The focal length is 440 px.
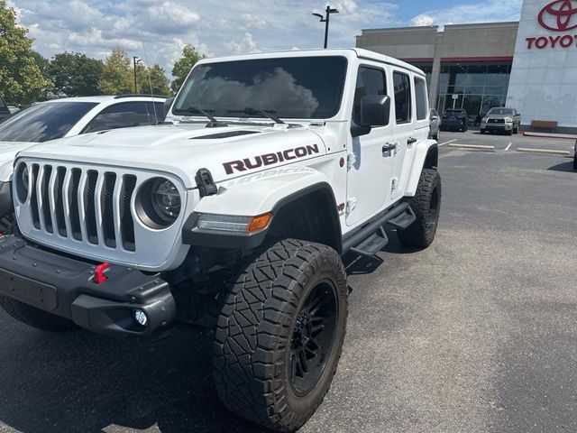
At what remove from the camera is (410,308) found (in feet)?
12.5

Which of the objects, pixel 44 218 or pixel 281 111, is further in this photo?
pixel 281 111

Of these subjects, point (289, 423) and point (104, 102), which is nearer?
point (289, 423)

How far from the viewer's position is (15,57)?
19.6 meters

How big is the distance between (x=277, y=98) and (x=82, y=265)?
1888mm

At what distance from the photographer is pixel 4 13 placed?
1875cm

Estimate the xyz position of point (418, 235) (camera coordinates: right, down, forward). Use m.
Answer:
(1.53, 0.23, 5.21)

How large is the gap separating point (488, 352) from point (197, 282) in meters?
2.15

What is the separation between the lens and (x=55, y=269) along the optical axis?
2219 millimetres

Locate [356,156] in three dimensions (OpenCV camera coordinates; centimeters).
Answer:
(52, -46, 337)

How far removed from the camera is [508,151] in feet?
59.0

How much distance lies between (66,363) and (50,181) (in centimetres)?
131

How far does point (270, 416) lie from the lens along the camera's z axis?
2.08 meters

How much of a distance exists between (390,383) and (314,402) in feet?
2.07

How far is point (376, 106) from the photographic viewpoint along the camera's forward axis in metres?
3.02

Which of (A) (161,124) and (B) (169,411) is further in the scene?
(A) (161,124)

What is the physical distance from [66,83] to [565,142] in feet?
251

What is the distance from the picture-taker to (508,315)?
3744 millimetres

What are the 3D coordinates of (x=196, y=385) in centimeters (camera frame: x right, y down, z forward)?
(-57, 105, 275)

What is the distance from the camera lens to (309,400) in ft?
7.76

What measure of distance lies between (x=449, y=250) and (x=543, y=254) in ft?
3.61

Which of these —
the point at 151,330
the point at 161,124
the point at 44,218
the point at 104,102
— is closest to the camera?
the point at 151,330

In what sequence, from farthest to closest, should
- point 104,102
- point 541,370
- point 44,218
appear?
point 104,102 → point 541,370 → point 44,218
